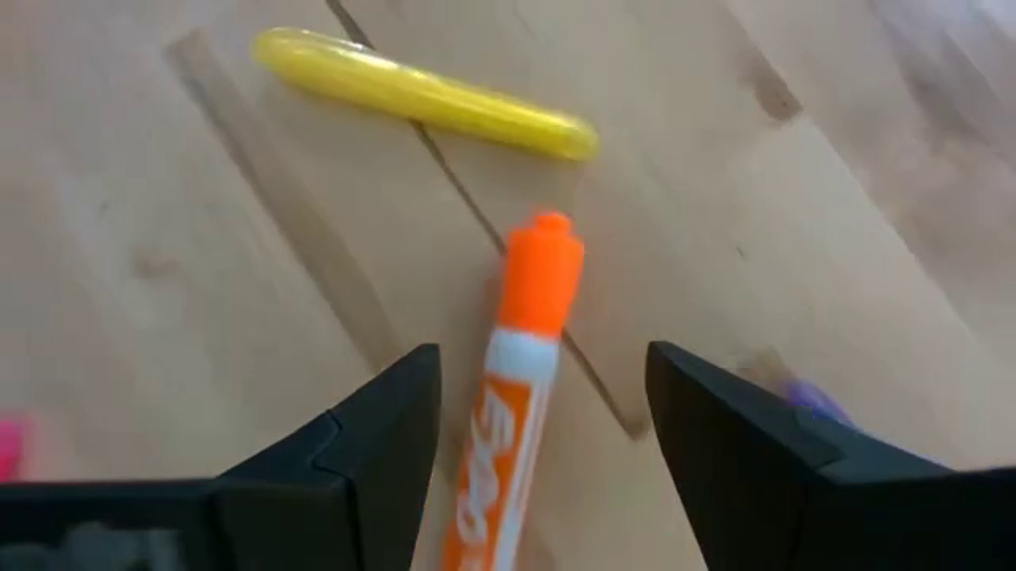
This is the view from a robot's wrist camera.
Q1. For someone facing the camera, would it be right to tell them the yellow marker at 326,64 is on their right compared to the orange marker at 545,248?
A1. yes

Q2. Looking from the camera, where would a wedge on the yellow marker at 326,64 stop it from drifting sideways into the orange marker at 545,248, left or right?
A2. right

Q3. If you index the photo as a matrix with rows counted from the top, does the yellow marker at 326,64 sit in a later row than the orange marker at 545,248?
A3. no

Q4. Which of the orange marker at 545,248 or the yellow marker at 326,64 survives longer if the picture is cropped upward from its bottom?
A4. the yellow marker

